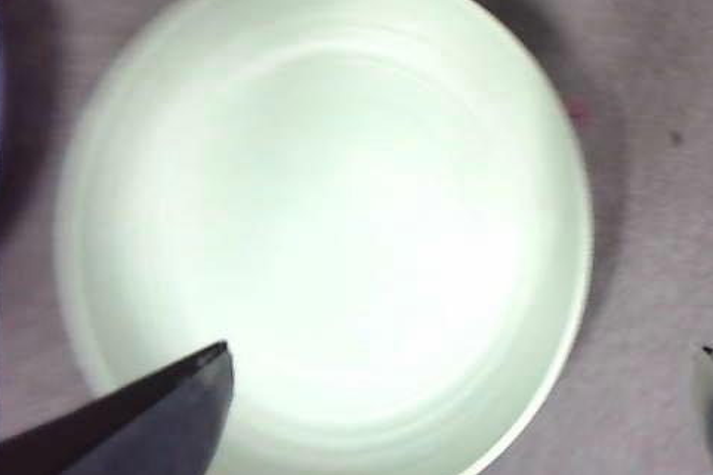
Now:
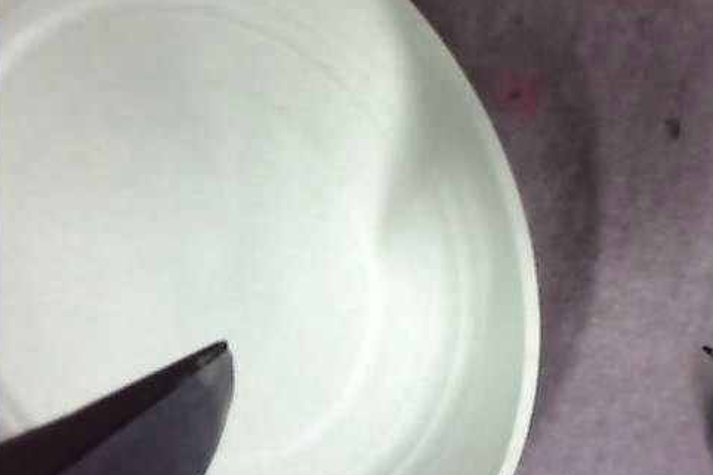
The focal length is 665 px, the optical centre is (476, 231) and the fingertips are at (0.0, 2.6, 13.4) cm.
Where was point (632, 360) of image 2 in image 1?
[645, 297]
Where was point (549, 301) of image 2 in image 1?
[595, 255]
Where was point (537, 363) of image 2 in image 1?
[584, 299]
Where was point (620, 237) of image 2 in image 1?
[639, 210]
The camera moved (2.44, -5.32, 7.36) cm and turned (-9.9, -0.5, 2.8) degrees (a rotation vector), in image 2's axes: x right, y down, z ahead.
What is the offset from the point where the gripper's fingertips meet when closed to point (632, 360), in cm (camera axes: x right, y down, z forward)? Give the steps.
Same point in image 1: (645, 297)
Lens distortion: small
With the camera's turn undone = (645, 297) rotated by (9.9, 0.5, -2.8) degrees = (651, 173)
Disparity in y = 173 - 360 = -187 px
Pixels from centre = 173 - 231 = -58 px
Depth = (focal length × move down - pixels from centre × move ahead) / disparity = (665 × (-5.32) - (-58) × 7.36) / (-187) = (-3537.8 - (-426.88)) / (-187) = -3110.92 / (-187) = 16.6 cm
Right of the camera = (x - centre x) × depth / focal length = (632 - 476) × 16.6 / 665 = 3.9 cm
Down from the camera = (y - centre y) × depth / focal length = (360 - 231) × 16.6 / 665 = 3.2 cm
From the fingertips = (right, down, depth) - fingertips = (3.9, 3.2, 16.6) - (0.0, 2.6, 13.4) = (3.9, 0.6, 3.2) cm
If I closed now, would that point be between the fingertips? no
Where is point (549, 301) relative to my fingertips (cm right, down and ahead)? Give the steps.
Same point in image 1: (595, 255)
Lens distortion: small
With the camera's turn undone = (595, 255) rotated by (9.9, 0.5, -2.8) degrees = (600, 133)
Disparity in y = 133 - 301 = -168 px
Pixels from centre = 133 - 231 = -98 px
Depth = (focal length × move down - pixels from centre × move ahead) / disparity = (665 × (-5.32) - (-98) × 7.36) / (-168) = (-3537.8 - (-721.28)) / (-168) = -2816.52 / (-168) = 16.8 cm
Right of the camera = (x - centre x) × depth / focal length = (549 - 476) × 16.8 / 665 = 1.8 cm
Down from the camera = (y - centre y) × depth / focal length = (301 - 231) × 16.8 / 665 = 1.8 cm
From the fingertips = (right, down, depth) - fingertips = (1.8, 1.8, 16.8) - (0.0, 2.6, 13.4) = (1.8, -0.8, 3.4) cm
If I closed now, would that point be between the fingertips? no
